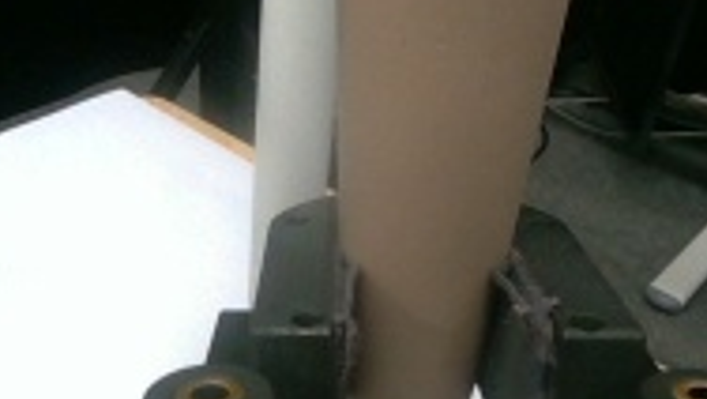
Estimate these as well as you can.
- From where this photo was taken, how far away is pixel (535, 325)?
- 8.0 cm
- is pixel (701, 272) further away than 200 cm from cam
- nope
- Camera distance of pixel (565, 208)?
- 174.5 cm
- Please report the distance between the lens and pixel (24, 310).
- 48.0 cm
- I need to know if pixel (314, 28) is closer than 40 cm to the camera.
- yep
